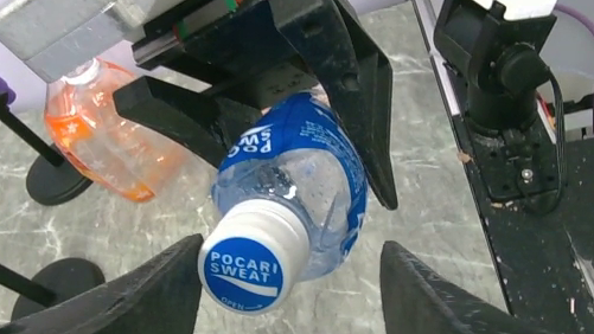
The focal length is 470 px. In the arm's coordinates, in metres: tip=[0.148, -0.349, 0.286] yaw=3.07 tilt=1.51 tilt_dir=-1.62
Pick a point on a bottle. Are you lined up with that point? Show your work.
Bottle: at (289, 190)
Going straight down, the gripper lands at: (291, 251)
Error right in the picture ≈ -0.001 m
Error up in the picture ≈ 0.024 m
Picture right, in the arm's axes = (cos(yaw), sin(yaw)) = (cos(3.07), sin(3.07)) = (-0.997, 0.072)
Picture up, in the arm's axes = (-sin(yaw), cos(yaw)) = (-0.072, -0.997)
Move = error right × picture right + error up × picture up = -0.001 × (-0.997, 0.072) + 0.024 × (-0.072, -0.997) = (-0.001, -0.024) m
Target = tip + move = (0.148, -0.349) + (-0.001, -0.024) = (0.147, -0.373) m
Length of the move = √((-0.001)² + (-0.024)²) = 0.024 m
Lined up (within 0.02 m)? 0.024 ≥ 0.02, so no
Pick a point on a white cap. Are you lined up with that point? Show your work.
White cap: at (255, 255)
Going straight down, the gripper lands at: (291, 251)
Error right in the picture ≈ -0.004 m
Error up in the picture ≈ -0.009 m
Picture right, in the arm's axes = (cos(yaw), sin(yaw)) = (cos(3.07), sin(3.07)) = (-0.997, 0.072)
Picture up, in the arm's axes = (-sin(yaw), cos(yaw)) = (-0.072, -0.997)
Move = error right × picture right + error up × picture up = -0.004 × (-0.997, 0.072) + (-0.009) × (-0.072, -0.997) = (0.005, 0.009) m
Target = tip + move = (0.148, -0.349) + (0.005, 0.009) = (0.153, -0.340) m
Length of the move = √(0.005² + 0.009²) = 0.010 m
Lined up (within 0.02 m)? 0.010 < 0.02, so yes
